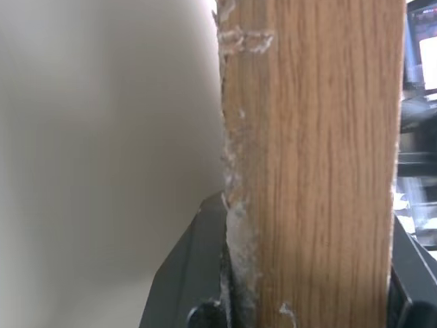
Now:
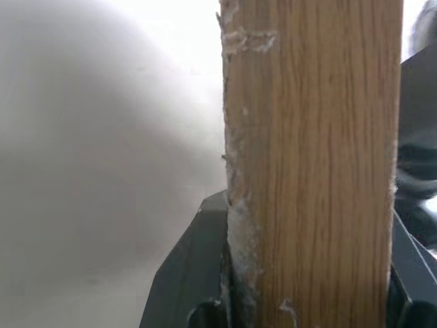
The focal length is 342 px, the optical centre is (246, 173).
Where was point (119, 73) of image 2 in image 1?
hidden
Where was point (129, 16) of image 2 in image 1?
hidden
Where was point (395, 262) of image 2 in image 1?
on the gripper
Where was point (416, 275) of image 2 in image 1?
on the gripper
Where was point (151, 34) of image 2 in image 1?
hidden
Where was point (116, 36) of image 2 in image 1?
hidden
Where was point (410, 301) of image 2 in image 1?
on the gripper
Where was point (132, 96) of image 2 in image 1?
hidden
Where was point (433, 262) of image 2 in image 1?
on the gripper
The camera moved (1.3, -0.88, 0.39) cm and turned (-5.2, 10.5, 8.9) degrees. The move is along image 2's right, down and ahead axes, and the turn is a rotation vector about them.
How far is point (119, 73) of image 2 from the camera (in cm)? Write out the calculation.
Same point in image 1: hidden, so can't triangulate
Depth ≈ 15.9 cm
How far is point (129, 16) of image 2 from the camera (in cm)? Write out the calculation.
Same point in image 1: hidden, so can't triangulate
Depth ≈ 17.1 cm
